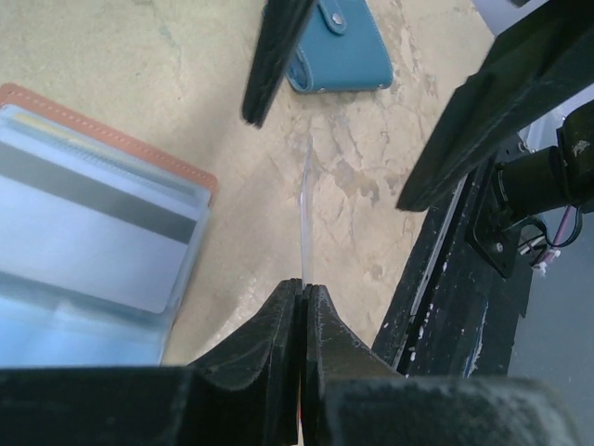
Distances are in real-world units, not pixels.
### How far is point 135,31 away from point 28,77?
6.6 cm

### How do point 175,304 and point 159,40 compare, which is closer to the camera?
Point 175,304

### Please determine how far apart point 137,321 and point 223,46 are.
18.3 cm

